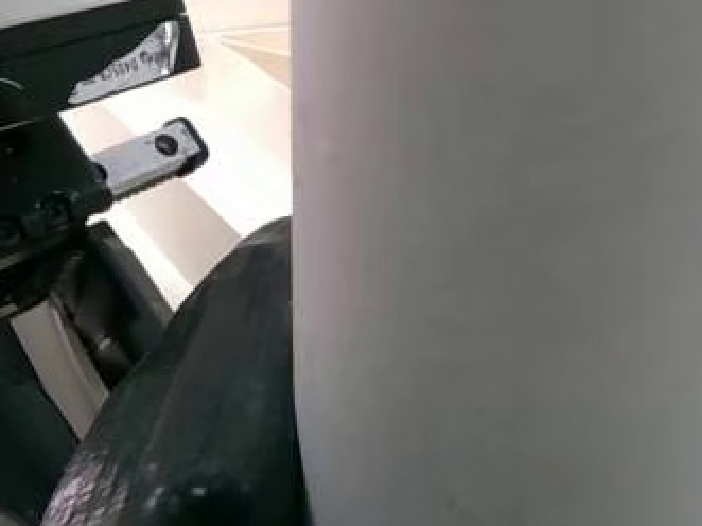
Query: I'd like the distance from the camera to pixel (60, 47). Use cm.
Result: approx. 11.6 cm
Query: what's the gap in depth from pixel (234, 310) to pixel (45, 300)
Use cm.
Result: approx. 10.7 cm
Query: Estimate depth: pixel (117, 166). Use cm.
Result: approx. 16.8 cm
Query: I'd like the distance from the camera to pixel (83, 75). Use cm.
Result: approx. 11.9 cm
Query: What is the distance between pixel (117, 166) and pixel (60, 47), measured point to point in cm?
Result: approx. 5.3 cm
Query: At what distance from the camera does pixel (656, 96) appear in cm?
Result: approx. 5.0 cm
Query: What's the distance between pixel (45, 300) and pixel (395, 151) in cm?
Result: approx. 13.9 cm
